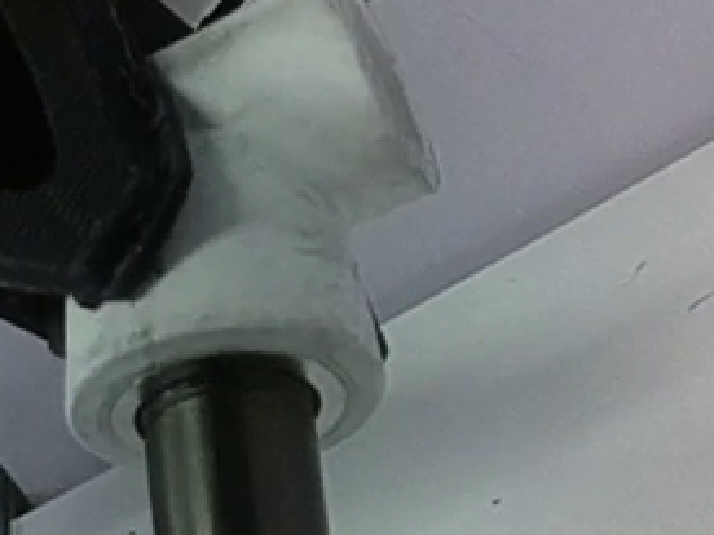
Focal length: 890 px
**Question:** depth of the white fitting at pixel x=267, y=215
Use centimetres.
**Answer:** 9.6

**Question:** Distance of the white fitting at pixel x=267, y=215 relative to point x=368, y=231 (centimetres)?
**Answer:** 57.4

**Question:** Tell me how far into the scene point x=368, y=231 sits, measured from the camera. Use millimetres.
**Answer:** 670

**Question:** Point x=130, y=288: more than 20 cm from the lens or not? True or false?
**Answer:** false

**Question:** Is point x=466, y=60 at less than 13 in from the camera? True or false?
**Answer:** false

